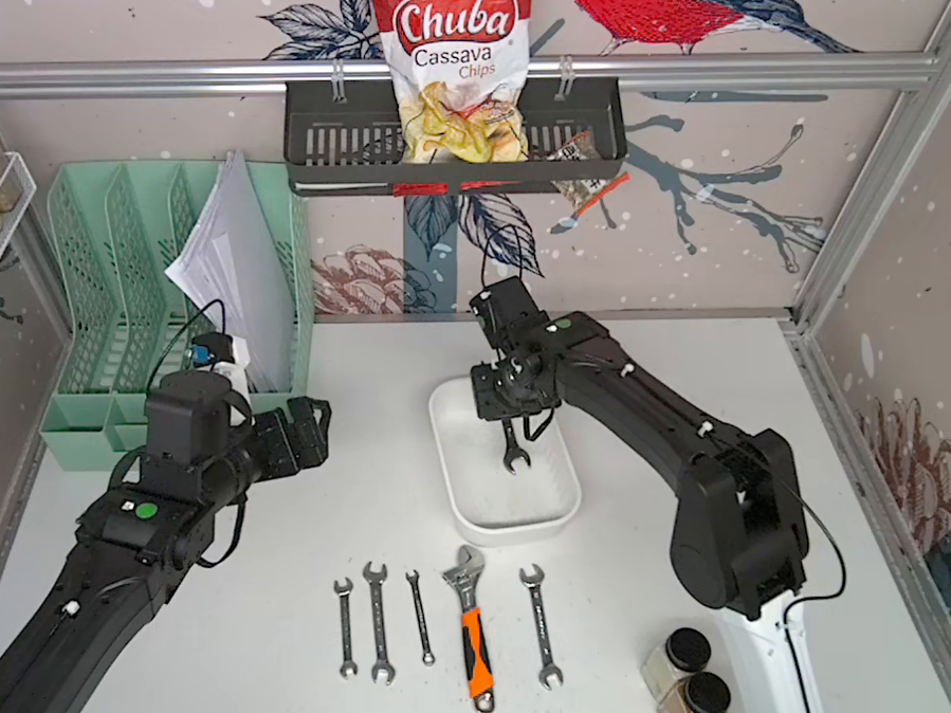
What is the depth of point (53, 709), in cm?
53.7
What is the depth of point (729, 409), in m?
1.111
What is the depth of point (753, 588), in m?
0.605
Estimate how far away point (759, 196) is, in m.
1.140
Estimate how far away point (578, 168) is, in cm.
91.4
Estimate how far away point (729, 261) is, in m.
1.224
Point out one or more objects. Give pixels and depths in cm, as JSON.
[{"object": "small silver wrench", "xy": [348, 670], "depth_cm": 87.5}, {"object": "orange handled adjustable wrench", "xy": [481, 689], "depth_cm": 85.8}, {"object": "long silver wrench in box", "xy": [550, 671], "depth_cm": 87.1}, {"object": "white paper stack", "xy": [237, 256], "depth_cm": 95.6}, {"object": "spice jar brown powder", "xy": [692, 708], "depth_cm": 75.5}, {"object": "green plastic file organizer", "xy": [116, 231], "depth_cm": 104.3}]
